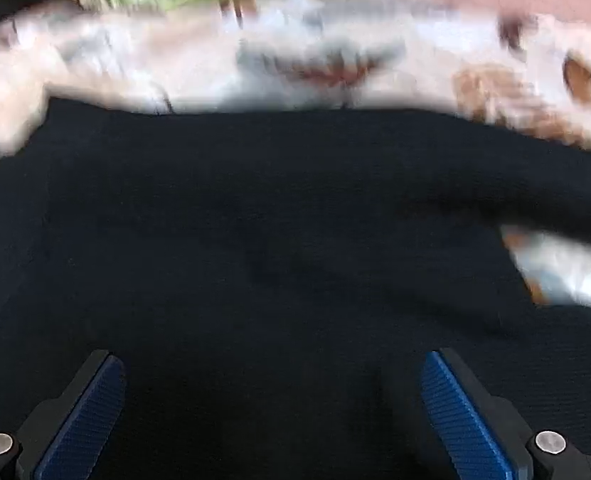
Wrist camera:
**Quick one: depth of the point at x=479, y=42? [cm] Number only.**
39.1

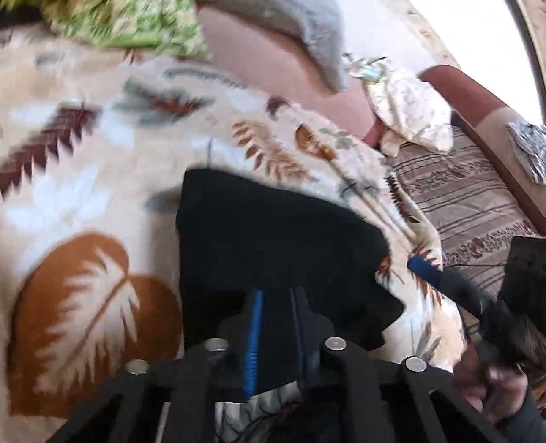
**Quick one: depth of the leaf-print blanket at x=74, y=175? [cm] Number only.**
17.7

